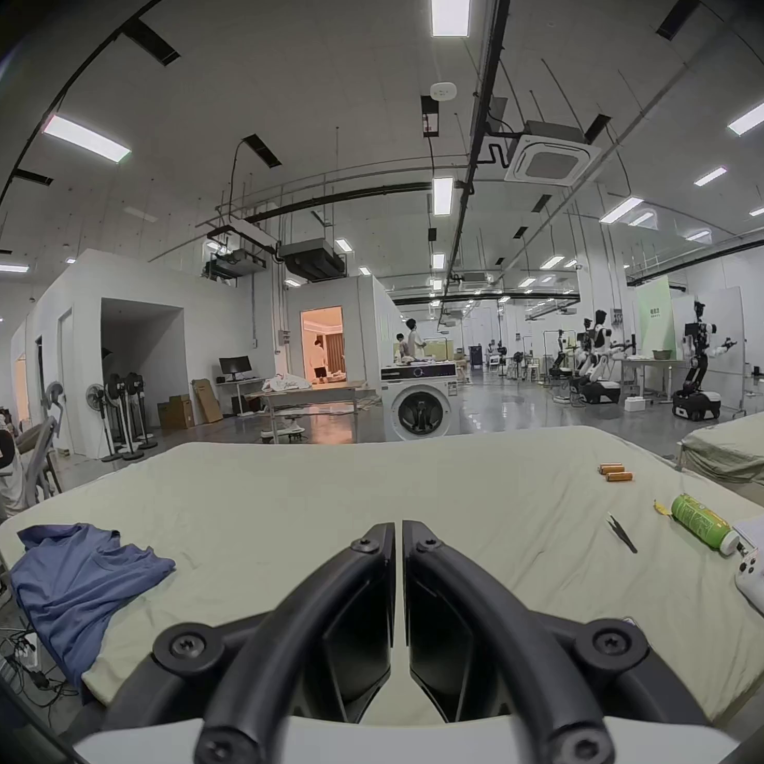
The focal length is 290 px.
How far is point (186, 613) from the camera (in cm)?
28.3
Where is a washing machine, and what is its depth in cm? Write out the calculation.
Position in the image: (419, 392)
Edge pixels: (382, 403), (455, 398)
Size in pixels = sqrt((455 - 382)**2 + (403 - 398)**2) = 73 px
Actual size ~ 56.1 cm
Depth = focal length * actual size / size in pixels = 290 * 56.1 / 73 = 222.9 cm
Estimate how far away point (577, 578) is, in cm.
33.8
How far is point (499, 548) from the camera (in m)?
0.456
